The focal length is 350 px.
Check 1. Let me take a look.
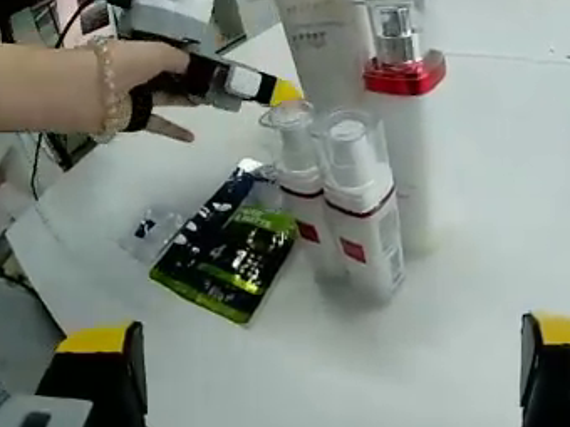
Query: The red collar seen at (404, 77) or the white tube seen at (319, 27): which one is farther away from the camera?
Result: The white tube.
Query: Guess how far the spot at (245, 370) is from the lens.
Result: 21 cm.
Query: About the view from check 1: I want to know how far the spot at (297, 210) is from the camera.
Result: 20 cm.
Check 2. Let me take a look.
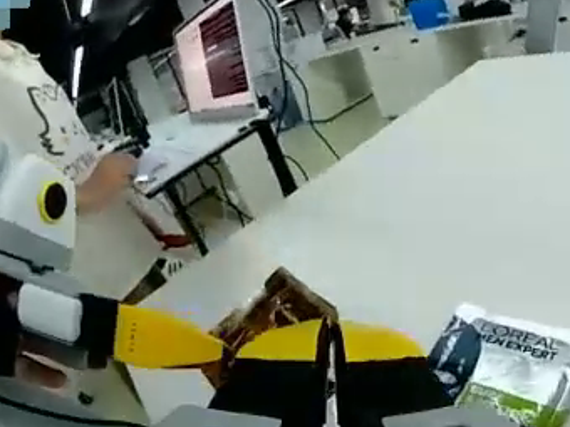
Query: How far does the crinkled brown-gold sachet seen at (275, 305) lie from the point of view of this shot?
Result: 16 cm.
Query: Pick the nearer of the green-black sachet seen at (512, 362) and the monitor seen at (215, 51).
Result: The green-black sachet.
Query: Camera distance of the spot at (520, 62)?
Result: 76 cm.
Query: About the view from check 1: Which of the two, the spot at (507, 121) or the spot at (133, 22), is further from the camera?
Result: The spot at (507, 121).
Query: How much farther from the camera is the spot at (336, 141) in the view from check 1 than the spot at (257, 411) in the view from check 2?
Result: 8 cm.
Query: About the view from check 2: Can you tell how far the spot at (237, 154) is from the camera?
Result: 201 cm.
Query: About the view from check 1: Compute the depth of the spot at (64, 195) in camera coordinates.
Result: 48 cm.
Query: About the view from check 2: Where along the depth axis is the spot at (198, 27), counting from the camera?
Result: 67 cm.
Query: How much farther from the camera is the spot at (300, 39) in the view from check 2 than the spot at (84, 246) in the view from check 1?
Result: 309 cm.
